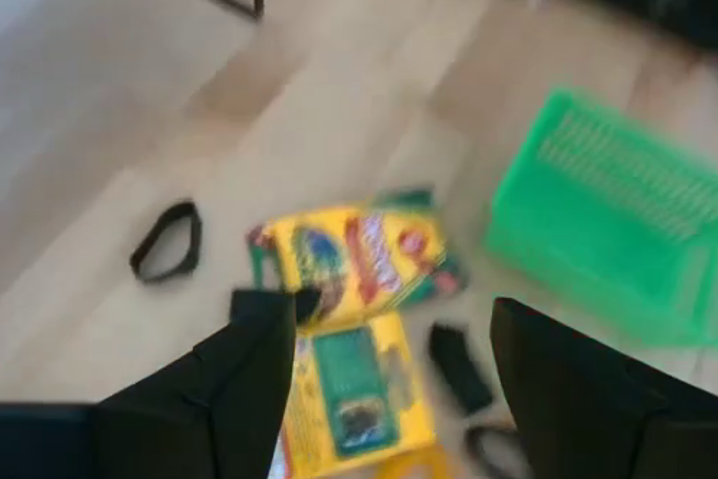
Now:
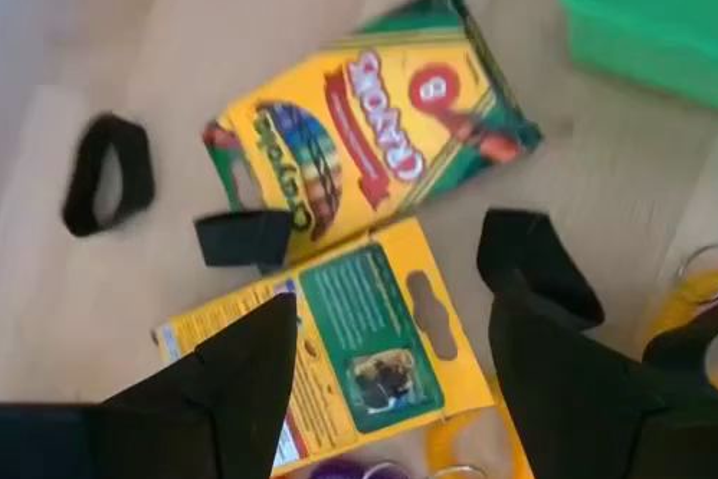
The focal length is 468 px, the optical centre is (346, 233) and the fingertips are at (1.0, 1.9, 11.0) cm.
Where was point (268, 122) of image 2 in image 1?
[300, 239]
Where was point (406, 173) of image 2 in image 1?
[389, 287]
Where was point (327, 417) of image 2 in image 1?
[314, 446]
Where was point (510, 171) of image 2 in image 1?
[448, 300]
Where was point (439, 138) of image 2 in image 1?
[412, 271]
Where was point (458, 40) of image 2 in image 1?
[430, 220]
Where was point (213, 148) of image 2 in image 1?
[252, 246]
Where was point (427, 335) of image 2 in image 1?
[394, 391]
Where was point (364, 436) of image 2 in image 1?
[340, 463]
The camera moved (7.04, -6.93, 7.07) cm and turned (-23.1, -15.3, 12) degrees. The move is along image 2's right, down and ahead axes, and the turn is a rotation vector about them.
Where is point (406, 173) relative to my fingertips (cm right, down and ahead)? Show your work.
In image 1: (389, 287)
Lens distortion: small
Without the rotation = (389, 287) rotated by (23.1, 15.3, -12) degrees = (517, 66)
Shift in x = 517 - 406 = 111 px
Pixels from centre = 517 - 346 = 171 px
Depth = (focal length * move right - pixels from centre * move ahead) / shift = (468 * 7.04 - 171 * 7.07) / 111 = (3294.72 - 1208.97) / 111 = 2085.75 / 111 = 18.8 cm
Right of the camera = (x - centre x) * depth / focal length = (406 - 346) * 18.8 / 468 = 2.4 cm
Down from the camera = (y - centre y) * depth / focal length = (173 - 233) * 18.8 / 468 = -2.4 cm
From the fingertips = (right, down, depth) - fingertips = (2.4, -2.4, 18.8) - (1.0, 1.9, 11.0) = (1.4, -4.3, 7.8) cm
Is that point where the fingertips would close? no
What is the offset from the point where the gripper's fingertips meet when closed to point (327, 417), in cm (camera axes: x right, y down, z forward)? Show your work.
In image 1: (314, 446)
Lens distortion: small
Without the rotation = (314, 446) rotated by (23.1, 15.3, -12) degrees = (462, 236)
Shift in y = 236 - 417 = -181 px
Pixels from centre = 236 - 233 = 3 px
Depth = (focal length * move down - pixels from centre * move ahead) / shift = (468 * (-6.93) - 3 * 7.07) / (-181) = (-3243.24 - 21.21) / (-181) = -3264.45 / (-181) = 18.0 cm
Right of the camera = (x - centre x) * depth / focal length = (327 - 346) * 18.0 / 468 = -0.7 cm
Down from the camera = (y - centre y) * depth / focal length = (417 - 233) * 18.0 / 468 = 7.1 cm
From the fingertips = (right, down, depth) - fingertips = (-0.7, 7.1, 18.0) - (1.0, 1.9, 11.0) = (-1.7, 5.2, 7.0) cm
Is that point where the fingertips would close? no
